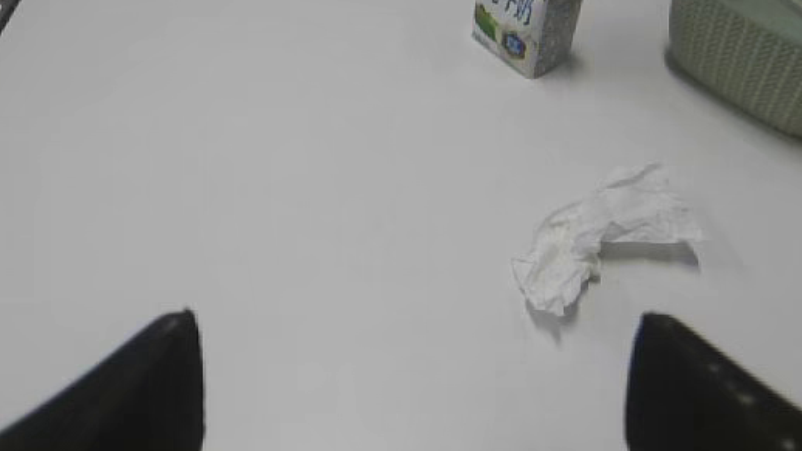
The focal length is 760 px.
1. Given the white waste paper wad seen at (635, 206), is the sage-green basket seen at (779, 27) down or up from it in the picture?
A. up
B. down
A. up
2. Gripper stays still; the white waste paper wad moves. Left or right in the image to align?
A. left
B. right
A. left
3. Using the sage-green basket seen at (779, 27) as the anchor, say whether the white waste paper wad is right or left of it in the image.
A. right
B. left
B. left
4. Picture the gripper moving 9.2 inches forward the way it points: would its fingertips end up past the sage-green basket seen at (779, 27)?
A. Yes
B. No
B. No
